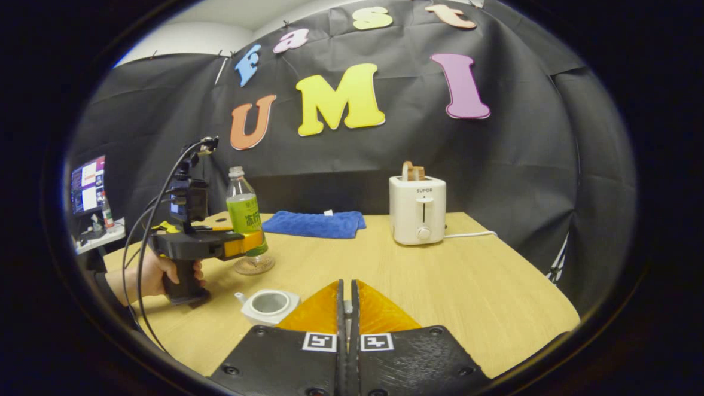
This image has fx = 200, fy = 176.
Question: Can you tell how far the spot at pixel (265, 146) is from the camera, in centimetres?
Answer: 75.9cm

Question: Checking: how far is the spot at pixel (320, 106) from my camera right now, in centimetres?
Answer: 65.2cm

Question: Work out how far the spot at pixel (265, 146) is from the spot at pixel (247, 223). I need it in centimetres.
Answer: 62.1cm

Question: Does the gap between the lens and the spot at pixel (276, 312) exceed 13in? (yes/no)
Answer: No

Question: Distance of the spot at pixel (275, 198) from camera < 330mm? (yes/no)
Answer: No

